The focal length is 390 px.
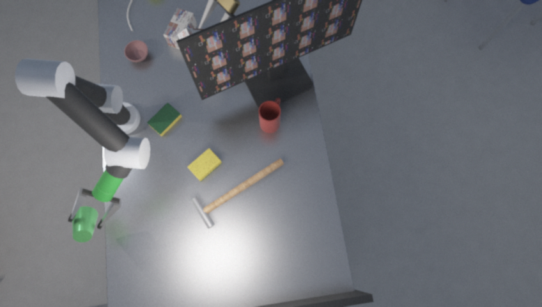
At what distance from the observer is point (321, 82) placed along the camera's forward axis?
232.1 centimetres

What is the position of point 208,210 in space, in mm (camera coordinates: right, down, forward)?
(-206, 187, 1288)

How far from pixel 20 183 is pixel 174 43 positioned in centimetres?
137.3

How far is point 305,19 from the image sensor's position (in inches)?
44.79

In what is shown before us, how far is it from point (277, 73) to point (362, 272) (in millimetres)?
1178

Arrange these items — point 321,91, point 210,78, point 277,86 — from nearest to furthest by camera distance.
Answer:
point 210,78 < point 277,86 < point 321,91

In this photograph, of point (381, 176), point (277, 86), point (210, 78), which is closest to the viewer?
point (210, 78)

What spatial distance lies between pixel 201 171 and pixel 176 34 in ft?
1.660

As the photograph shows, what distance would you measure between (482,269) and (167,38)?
187.4cm

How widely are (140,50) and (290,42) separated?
60.9cm

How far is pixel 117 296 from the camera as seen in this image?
1.240m

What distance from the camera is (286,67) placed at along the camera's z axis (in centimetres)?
144.5

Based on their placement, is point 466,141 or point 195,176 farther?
point 466,141

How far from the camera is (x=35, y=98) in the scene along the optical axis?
90.89 inches

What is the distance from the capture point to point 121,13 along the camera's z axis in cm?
152.7

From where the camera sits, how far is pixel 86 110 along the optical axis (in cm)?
96.6

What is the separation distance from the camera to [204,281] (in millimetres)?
1250

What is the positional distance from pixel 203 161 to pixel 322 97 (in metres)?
1.156

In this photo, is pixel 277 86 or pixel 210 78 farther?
pixel 277 86

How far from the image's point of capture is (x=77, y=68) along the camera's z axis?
7.748ft

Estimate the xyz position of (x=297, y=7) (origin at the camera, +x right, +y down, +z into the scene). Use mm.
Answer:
(72, -394, 1067)

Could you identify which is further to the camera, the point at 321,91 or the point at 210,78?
the point at 321,91

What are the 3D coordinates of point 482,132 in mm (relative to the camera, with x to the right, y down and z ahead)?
(1198, -121, 2228)
